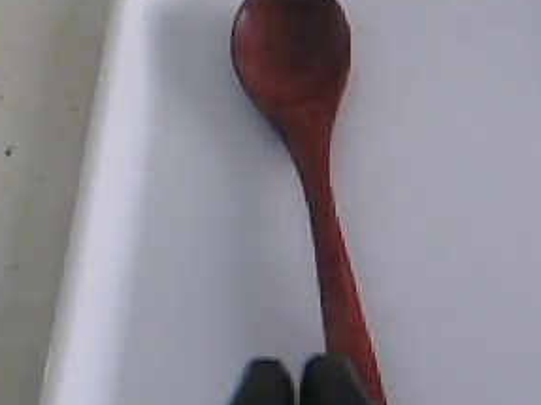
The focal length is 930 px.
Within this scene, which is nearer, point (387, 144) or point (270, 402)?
point (270, 402)

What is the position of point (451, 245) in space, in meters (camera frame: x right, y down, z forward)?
(0.056, 0.013, 0.288)

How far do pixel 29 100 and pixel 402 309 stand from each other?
0.521 feet

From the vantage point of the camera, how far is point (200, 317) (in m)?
0.291

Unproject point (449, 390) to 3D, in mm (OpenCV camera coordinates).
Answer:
(52, 54, 267)

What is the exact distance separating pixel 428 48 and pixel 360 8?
3.1 cm

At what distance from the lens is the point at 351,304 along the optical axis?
0.913 ft

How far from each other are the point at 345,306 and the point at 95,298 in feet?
0.263

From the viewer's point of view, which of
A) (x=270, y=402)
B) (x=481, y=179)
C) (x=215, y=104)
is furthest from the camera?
(x=215, y=104)

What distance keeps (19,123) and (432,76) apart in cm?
14.9

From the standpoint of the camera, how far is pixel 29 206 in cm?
32.2

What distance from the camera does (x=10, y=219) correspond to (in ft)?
1.051

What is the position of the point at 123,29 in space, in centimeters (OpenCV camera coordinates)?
(-5.4, -6.4, 34.2)

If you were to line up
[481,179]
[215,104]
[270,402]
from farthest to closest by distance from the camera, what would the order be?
[215,104] → [481,179] → [270,402]

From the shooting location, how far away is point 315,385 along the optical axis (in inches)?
4.19

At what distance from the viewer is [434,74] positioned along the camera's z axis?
0.318m

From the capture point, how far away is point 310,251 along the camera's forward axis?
11.60 inches

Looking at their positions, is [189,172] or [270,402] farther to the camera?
[189,172]

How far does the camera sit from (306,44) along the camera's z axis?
1.048ft

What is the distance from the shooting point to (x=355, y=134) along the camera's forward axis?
31.2 centimetres

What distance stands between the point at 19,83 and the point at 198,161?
3.17 inches

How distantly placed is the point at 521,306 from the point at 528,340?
0.011 m

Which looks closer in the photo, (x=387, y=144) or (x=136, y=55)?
(x=387, y=144)
